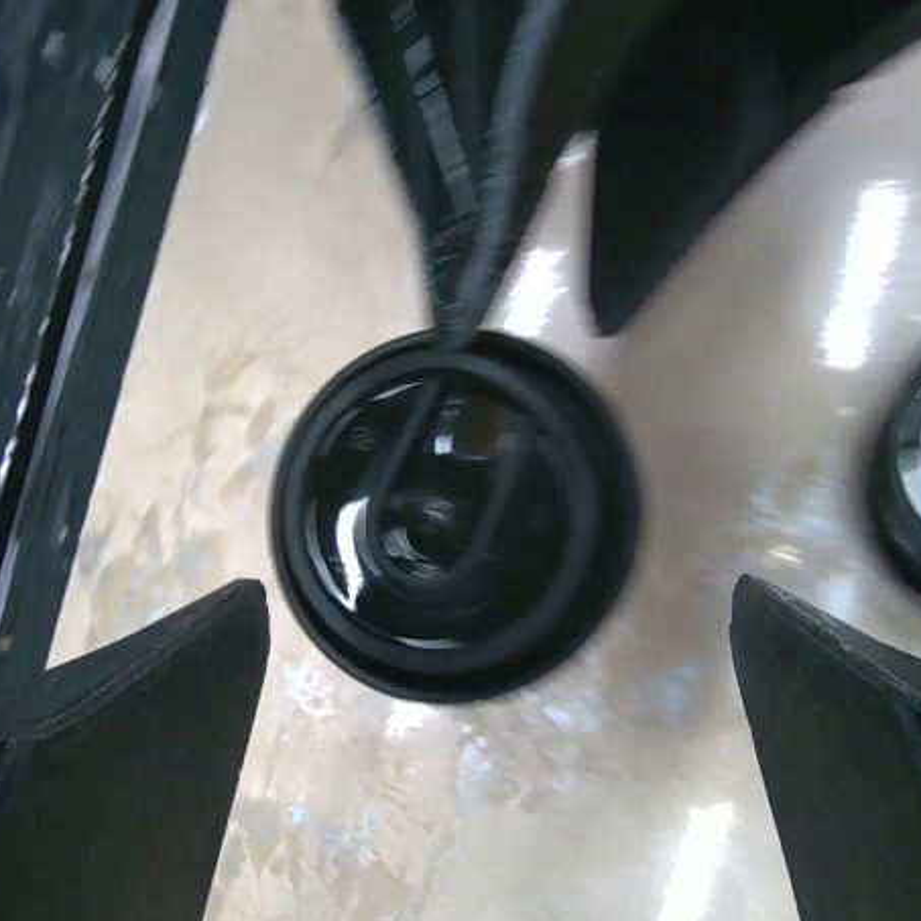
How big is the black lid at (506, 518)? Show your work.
True size ≈ 8.3 cm
Endpoints: (271, 511), (637, 522)
Size in pixels = √((637 − 271)² + (522 − 511)²) = 366 px
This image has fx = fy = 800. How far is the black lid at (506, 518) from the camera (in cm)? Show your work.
Depth = focal length × true size / size in pixels = 800 × 8.3 / 366 = 18.1 cm
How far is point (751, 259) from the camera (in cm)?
26.9
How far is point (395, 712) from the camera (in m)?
0.288
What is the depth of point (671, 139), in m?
0.170
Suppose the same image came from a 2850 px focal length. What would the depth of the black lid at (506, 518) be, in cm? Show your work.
Depth = focal length × true size / size in pixels = 2850 × 8.3 / 366 = 64.6 cm
